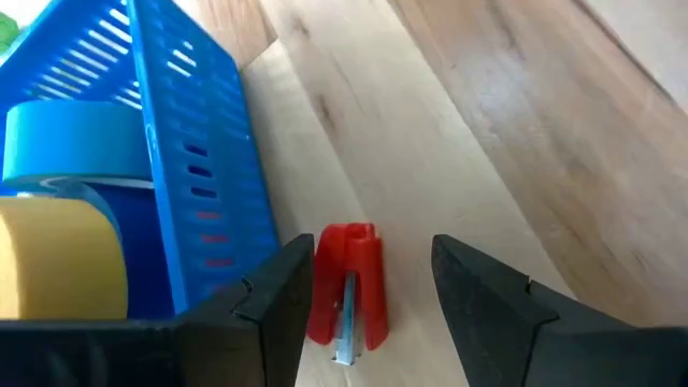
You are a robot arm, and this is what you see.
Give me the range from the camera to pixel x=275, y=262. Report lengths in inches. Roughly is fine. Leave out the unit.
3
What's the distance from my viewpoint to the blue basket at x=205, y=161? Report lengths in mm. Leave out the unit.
109
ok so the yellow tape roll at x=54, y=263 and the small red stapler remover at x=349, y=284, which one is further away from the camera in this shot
small red stapler remover
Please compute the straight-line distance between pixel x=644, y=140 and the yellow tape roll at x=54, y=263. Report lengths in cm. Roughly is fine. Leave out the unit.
15
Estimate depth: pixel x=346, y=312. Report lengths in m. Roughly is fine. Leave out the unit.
0.11
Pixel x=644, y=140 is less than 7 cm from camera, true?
no
